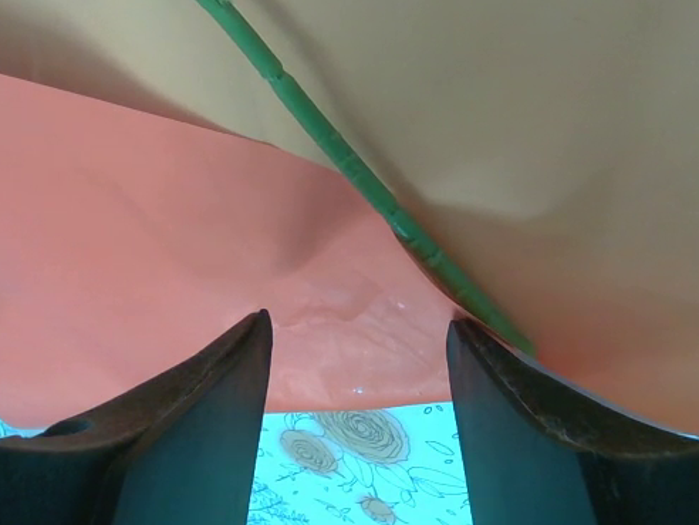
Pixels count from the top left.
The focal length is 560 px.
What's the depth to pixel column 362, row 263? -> About 149 millimetres
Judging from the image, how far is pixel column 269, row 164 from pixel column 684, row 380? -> About 112 millimetres
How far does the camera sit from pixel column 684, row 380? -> About 125 millimetres
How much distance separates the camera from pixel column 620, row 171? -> About 104 millimetres
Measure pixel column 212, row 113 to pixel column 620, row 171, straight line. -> About 97 millimetres
